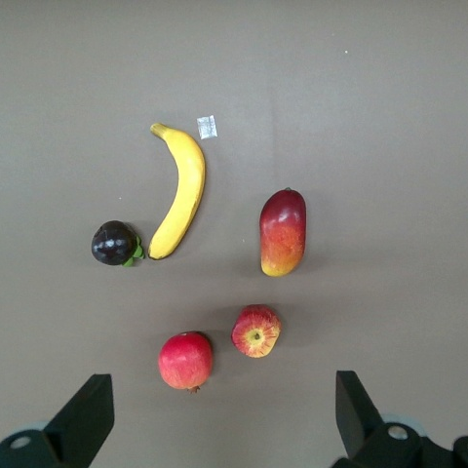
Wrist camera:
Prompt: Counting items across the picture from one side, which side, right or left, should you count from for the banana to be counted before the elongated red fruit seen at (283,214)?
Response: Left

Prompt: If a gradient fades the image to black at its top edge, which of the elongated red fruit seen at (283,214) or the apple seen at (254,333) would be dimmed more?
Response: The elongated red fruit

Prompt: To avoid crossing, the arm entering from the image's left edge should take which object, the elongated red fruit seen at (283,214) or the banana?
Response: The banana

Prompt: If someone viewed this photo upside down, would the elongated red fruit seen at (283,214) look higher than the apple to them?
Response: No

